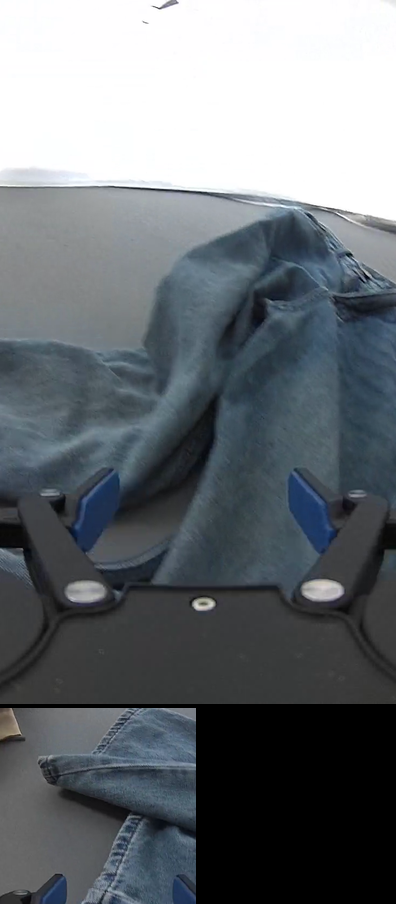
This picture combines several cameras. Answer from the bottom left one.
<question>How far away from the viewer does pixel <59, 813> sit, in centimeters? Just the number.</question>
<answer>29.8</answer>
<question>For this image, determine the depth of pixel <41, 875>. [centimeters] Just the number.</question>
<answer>25.8</answer>
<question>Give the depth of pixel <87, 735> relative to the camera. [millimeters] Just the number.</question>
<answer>369</answer>
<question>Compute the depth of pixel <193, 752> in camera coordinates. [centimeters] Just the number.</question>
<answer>30.8</answer>
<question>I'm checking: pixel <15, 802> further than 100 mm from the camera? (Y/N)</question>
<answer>Y.</answer>
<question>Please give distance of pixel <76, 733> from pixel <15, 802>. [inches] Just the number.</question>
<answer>5.2</answer>
